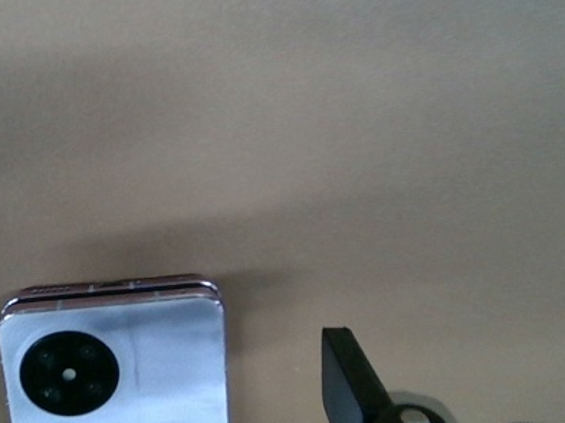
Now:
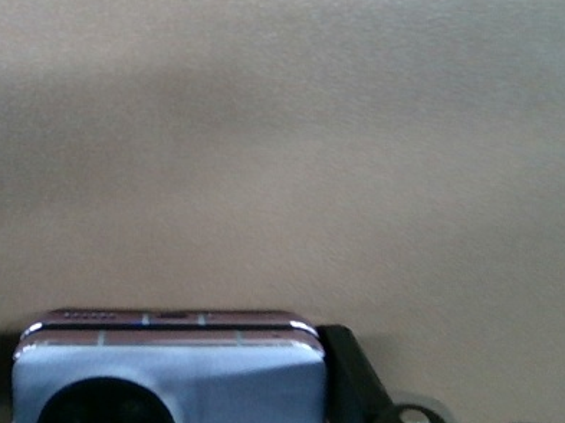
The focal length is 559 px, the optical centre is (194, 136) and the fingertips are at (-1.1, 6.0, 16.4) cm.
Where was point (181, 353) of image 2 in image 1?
[116, 310]
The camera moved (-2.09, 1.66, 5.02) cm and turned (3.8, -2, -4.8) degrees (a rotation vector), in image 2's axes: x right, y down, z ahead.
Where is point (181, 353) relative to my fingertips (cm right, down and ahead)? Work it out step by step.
Same point in image 1: (116, 310)
Lens distortion: small
Corrected for the turn = (116, 310) rotated by (-3.8, 2, 4.8) degrees = (118, 344)
Parallax in x = 118 - 181 = -63 px
Pixels from centre = 118 - 194 = -76 px
Depth = (focal length * move right - pixels from centre * move ahead) / parallax = (559 * (-2.09) - (-76) * 5.02) / (-63) = (-1168.31 - (-381.52)) / (-63) = -786.79 / (-63) = 12.5 cm
Right of the camera = (x - centre x) * depth / focal length = (181 - 194) * 12.5 / 559 = -0.3 cm
Down from the camera = (y - centre y) * depth / focal length = (353 - 136) * 12.5 / 559 = 4.9 cm
Offset = (right, down, depth) - fingertips = (-0.3, 4.9, 12.5) - (-1.1, 6.0, 16.4) = (0.8, -1.1, -3.9) cm
Between the fingers? maybe
